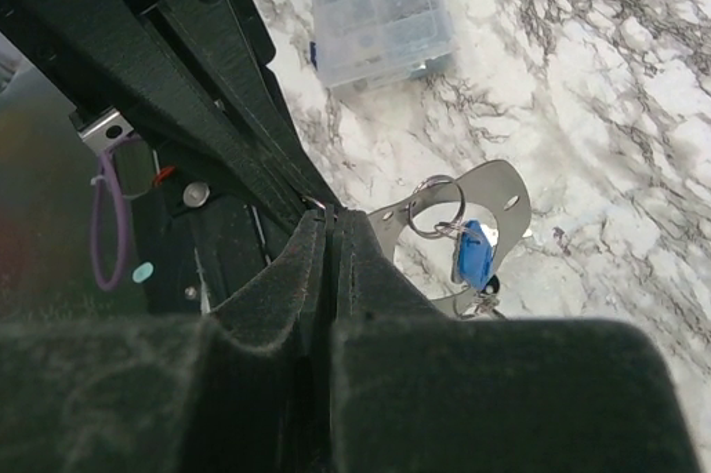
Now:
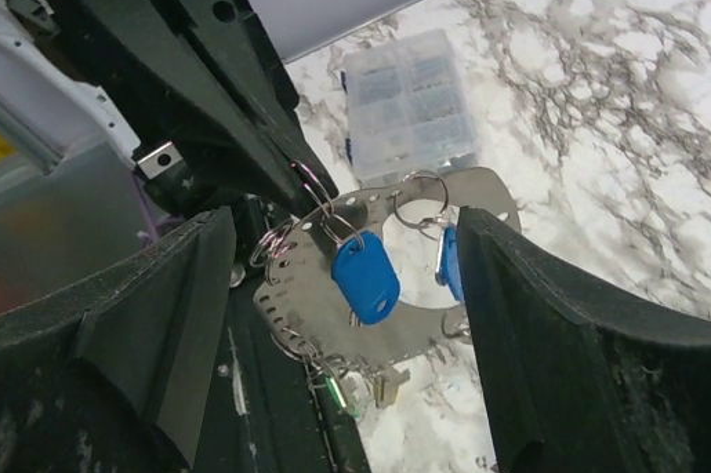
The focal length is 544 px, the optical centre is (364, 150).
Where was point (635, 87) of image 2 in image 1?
out of view
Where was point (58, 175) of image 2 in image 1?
[11, 92]
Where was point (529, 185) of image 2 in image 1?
[511, 88]
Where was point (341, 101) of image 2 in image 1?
out of view
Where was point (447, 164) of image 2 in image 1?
[423, 68]
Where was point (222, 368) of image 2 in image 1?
[190, 291]
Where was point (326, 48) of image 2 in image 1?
out of view
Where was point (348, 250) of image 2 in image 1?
moved
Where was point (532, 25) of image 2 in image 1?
out of view
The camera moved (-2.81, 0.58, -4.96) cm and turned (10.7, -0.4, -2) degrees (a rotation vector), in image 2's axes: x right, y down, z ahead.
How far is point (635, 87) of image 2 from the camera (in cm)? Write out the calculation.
Match in image 1: out of view, so can't triangulate
Depth by eye ≈ 59.2 cm
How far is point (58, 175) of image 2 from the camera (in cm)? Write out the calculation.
Match in image 1: (11, 92)
Lens distortion: small
Without the rotation = (11, 92) rotated by (-10.7, 0.4, 2) degrees = (18, 182)
Shift in x = 18 - 58 = -40 px
Pixels from centre = 18 - 364 = -346 px
Depth = (focal length * move right - pixels from centre * move ahead) / shift = (544 * (-2.81) - (-346) * (-4.96)) / (-40) = (-1528.64 - 1716.16) / (-40) = -3244.8 / (-40) = 81.1 cm
